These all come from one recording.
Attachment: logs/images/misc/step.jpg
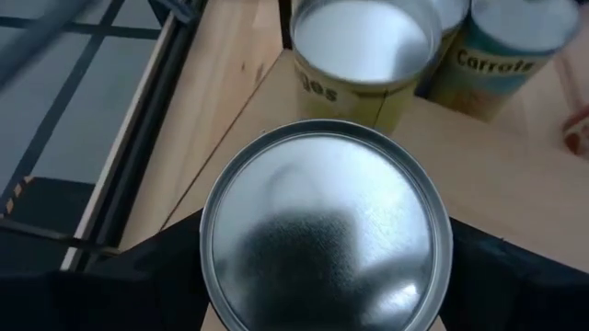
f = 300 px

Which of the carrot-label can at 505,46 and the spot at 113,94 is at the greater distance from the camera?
The spot at 113,94
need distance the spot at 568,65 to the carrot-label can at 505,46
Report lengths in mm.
Roughly 182 mm
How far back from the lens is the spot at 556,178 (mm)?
Roughly 202 mm
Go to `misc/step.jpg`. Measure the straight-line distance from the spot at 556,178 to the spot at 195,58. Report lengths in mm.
Roughly 330 mm
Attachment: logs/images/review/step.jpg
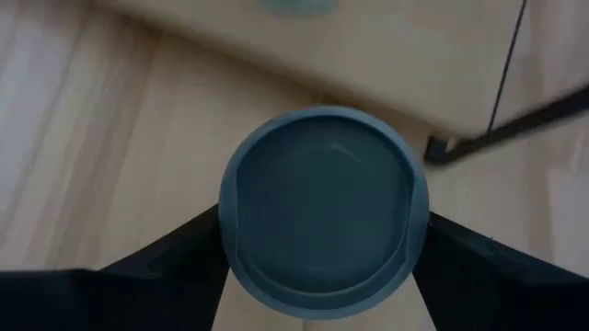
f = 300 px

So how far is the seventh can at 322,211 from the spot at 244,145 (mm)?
Roughly 33 mm
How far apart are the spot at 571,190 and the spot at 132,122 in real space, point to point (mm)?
Roughly 272 mm
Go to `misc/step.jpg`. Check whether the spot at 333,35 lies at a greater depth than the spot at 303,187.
Yep
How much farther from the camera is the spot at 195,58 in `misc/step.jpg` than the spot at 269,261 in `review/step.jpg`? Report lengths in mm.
215 mm
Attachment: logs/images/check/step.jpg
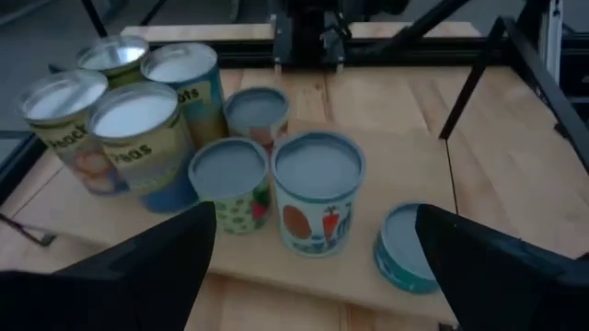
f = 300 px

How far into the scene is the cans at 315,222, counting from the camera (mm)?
Roughly 210 mm
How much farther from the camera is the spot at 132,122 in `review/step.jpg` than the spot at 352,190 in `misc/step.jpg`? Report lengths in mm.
91 mm
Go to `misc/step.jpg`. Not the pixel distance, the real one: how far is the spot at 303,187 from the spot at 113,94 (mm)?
Roughly 1452 mm
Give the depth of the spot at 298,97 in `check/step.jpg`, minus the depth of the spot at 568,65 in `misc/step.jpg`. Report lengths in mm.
184 mm
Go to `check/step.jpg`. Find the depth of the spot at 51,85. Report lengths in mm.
Roughly 250 mm
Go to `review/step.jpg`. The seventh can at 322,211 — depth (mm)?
Roughly 98 mm
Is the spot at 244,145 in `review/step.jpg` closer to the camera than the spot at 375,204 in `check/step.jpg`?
Yep
